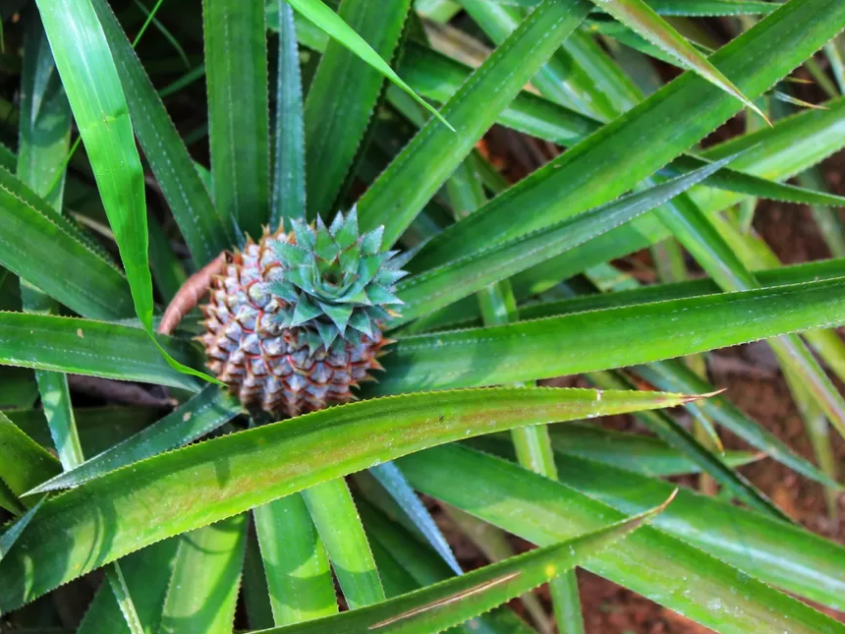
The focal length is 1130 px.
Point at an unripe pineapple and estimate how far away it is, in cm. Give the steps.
Pixel: (301, 317)
Edges: (228, 386), (384, 231)
Span in pixels = √((384 − 228)² + (386 − 231)²) = 220 px
Actual span ≈ 13.0 cm
Depth = focal length × actual span ÷ span in pixels = 1130 × 13.0 ÷ 220 = 66.8 cm
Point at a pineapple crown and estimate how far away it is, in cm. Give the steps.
Pixel: (337, 279)
Edges: (291, 222), (382, 324)
Span in pixels = √((382 − 291)² + (324 − 222)²) = 137 px
Actual span ≈ 8.0 cm
Depth = focal length × actual span ÷ span in pixels = 1130 × 8.0 ÷ 137 = 66.0 cm
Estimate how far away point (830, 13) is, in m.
0.643
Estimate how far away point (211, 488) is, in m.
0.570
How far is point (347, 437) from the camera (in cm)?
55.8
